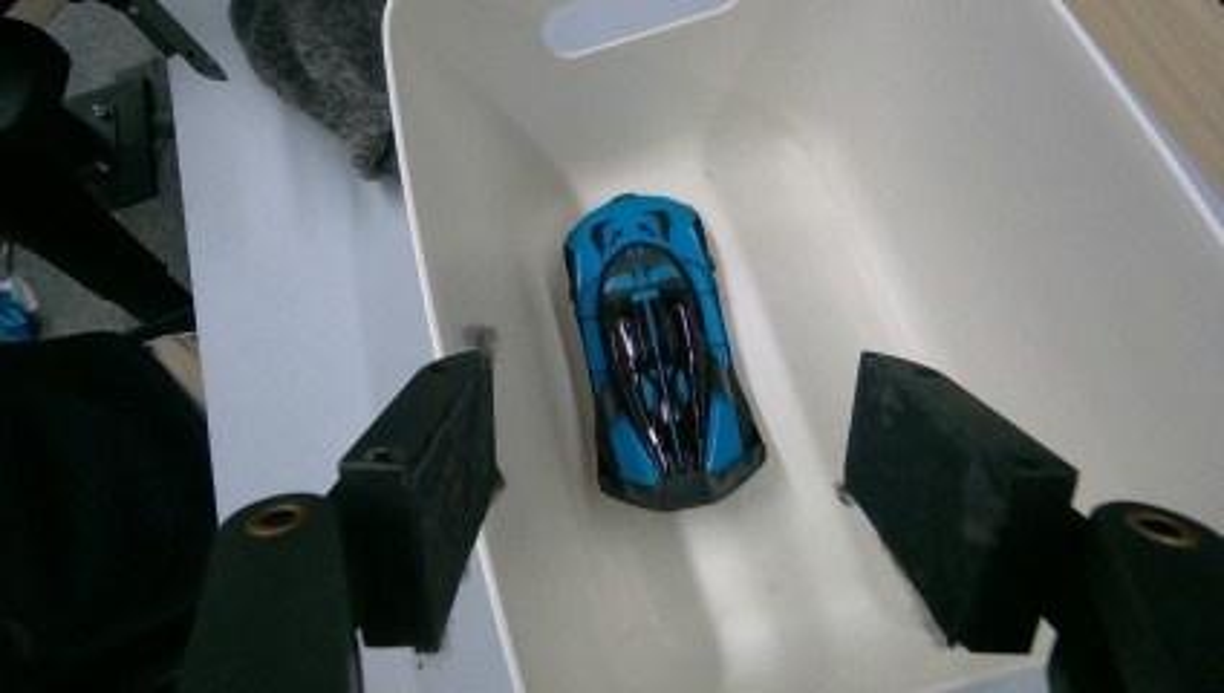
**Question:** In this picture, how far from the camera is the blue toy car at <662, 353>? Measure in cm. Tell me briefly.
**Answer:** Around 26.6 centimetres.

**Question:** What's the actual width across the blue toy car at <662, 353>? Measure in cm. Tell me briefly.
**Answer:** Looks like 6.3 centimetres.

